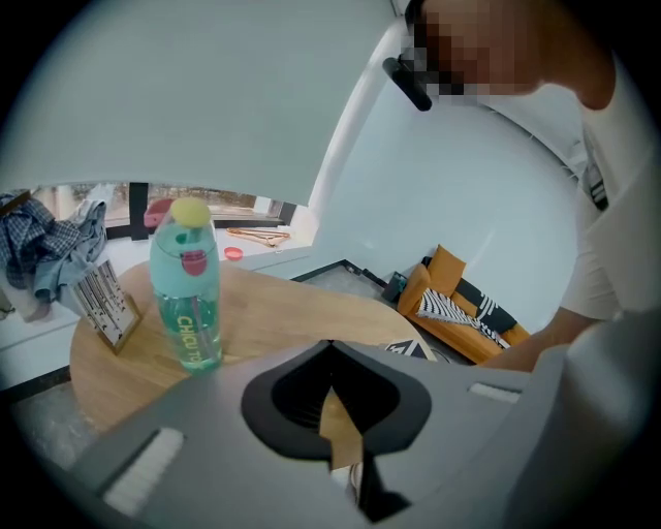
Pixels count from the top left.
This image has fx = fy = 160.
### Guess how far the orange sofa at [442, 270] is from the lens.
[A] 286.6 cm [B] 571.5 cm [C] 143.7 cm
C

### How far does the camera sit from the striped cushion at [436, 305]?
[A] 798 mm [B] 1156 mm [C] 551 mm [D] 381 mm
B

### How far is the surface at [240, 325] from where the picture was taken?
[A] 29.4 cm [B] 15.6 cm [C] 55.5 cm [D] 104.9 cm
A

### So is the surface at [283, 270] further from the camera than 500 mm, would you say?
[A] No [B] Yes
B

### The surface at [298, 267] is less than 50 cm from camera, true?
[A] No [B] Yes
A

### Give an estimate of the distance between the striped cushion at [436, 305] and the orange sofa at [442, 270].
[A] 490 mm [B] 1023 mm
A

